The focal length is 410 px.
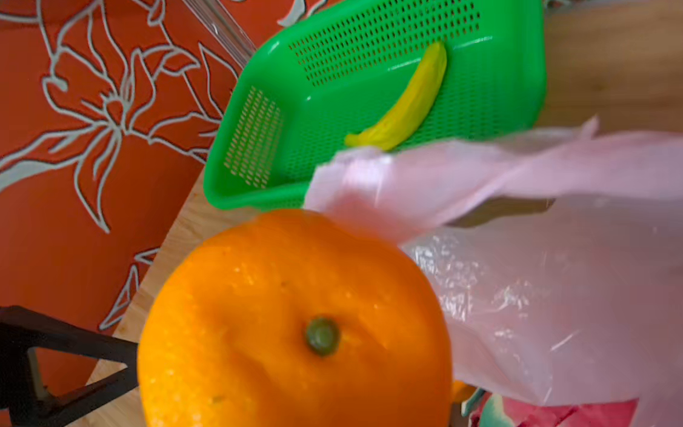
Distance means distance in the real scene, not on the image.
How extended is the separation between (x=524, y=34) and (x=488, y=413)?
26.9 centimetres

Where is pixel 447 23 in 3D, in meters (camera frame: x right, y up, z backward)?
(0.120, 0.207, -0.485)

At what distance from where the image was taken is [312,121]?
586 mm

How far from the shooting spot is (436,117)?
1.538 ft

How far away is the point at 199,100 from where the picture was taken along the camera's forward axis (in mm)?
732

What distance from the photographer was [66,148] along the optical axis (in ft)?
1.869

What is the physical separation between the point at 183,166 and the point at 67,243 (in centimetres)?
22.4

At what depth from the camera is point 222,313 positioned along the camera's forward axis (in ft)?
0.246

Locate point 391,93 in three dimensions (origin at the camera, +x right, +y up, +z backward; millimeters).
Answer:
(60, 143, -523)

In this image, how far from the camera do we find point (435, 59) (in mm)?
474

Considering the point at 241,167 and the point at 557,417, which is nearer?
the point at 557,417

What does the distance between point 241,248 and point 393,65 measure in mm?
503

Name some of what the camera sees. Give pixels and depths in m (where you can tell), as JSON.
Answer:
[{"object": "green plastic basket", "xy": [366, 17], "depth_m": 0.504}, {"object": "round orange toy fruit", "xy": [291, 381], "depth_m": 0.073}, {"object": "open pink plastic bag", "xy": [650, 286]}]

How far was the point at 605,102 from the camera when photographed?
15.21 inches

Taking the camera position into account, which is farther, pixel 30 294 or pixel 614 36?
pixel 30 294

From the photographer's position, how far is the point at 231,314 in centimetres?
7.5

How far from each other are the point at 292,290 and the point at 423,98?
0.416m

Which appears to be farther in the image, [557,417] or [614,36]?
[614,36]
